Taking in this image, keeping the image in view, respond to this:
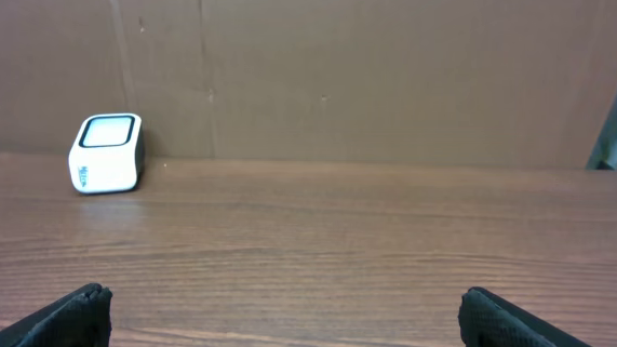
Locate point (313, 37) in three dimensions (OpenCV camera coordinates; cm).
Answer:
(0.8, -21.4, 55.2)

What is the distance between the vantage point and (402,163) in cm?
63.4

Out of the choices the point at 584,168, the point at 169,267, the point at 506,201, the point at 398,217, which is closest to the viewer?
the point at 169,267

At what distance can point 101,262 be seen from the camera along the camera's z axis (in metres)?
0.371

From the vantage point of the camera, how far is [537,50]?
0.553 m

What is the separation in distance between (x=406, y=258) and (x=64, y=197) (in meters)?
0.480

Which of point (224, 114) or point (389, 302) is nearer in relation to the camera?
point (389, 302)

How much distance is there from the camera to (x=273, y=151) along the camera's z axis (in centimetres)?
63.4

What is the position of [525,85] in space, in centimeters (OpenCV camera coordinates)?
(34.9, -14.1, 57.7)

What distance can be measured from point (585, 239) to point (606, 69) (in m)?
0.298

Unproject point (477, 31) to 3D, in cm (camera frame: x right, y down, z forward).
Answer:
(25.7, -21.6, 54.5)

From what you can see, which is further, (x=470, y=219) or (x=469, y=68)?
(x=469, y=68)

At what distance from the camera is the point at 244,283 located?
1.154 ft

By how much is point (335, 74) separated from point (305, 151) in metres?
0.145

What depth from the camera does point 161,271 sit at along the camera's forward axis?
362 millimetres

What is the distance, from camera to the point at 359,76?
0.576m

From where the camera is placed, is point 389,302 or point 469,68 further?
point 469,68

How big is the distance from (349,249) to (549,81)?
0.442 metres

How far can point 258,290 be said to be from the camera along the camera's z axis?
34.3 cm

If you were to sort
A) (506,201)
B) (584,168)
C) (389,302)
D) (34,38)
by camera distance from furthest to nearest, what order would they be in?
(584,168)
(34,38)
(506,201)
(389,302)

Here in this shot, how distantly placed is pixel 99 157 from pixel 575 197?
70.2cm

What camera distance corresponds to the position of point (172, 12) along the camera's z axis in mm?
538
